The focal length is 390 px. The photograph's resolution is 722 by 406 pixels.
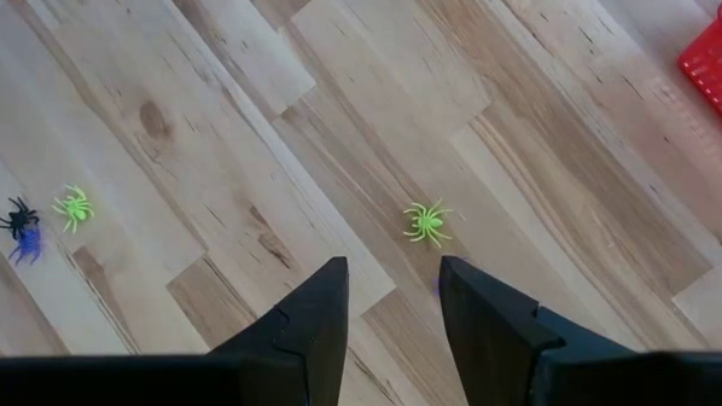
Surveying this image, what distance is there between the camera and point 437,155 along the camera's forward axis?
266mm

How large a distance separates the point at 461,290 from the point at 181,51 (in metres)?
0.284

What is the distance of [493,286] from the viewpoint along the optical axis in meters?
0.085

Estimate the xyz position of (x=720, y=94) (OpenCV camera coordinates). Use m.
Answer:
(0.219, -0.066, 0.238)

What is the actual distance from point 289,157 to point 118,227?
0.137m

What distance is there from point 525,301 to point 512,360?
1.5 centimetres

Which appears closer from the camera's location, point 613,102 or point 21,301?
point 613,102

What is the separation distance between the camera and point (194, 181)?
0.282 metres

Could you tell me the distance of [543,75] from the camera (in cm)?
26.1

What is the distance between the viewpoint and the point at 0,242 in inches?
11.60

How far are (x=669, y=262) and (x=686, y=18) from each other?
159 millimetres

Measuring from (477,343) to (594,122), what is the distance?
9.22 inches

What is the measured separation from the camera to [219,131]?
0.282m

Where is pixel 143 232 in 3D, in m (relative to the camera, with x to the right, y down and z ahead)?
(-0.159, 0.022, 0.284)

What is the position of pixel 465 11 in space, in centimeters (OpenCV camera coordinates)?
(7.1, -13.1, 26.8)

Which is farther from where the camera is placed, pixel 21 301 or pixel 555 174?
pixel 21 301

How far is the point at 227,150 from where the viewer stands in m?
0.281

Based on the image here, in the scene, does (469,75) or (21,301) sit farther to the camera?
(21,301)

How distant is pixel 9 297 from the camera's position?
29.2 centimetres

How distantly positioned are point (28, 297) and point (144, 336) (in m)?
0.097

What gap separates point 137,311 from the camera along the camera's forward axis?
0.282 metres
